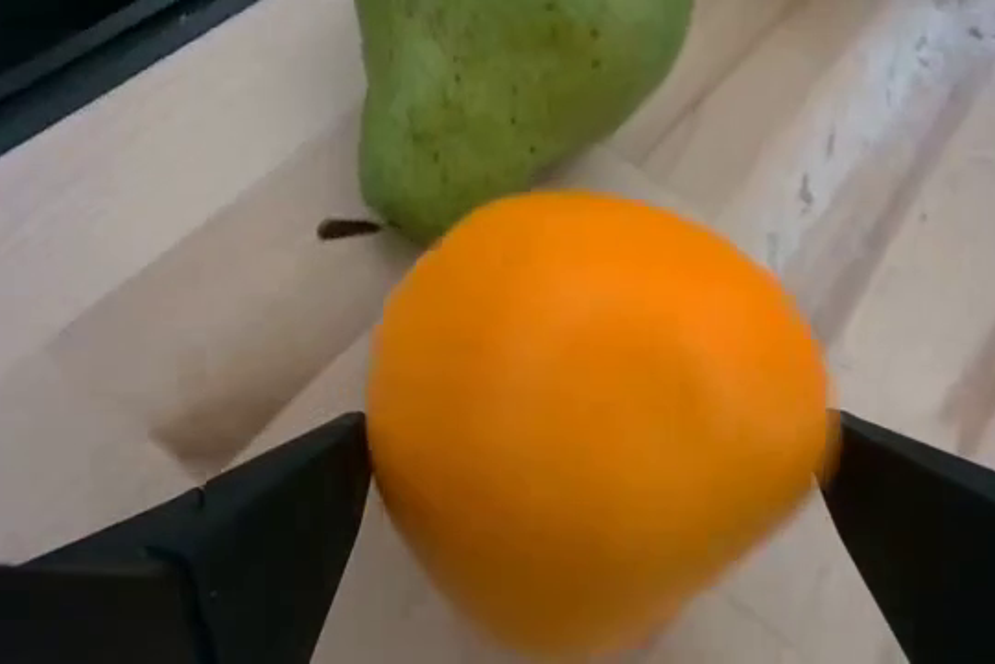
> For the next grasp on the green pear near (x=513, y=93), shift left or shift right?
left
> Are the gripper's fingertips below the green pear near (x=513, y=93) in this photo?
yes
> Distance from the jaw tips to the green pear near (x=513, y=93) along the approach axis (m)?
around 0.033 m
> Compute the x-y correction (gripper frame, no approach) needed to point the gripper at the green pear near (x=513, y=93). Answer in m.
left by 0.015 m and up by 0.059 m
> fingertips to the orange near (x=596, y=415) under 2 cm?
no
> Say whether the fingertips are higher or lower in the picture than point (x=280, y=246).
lower
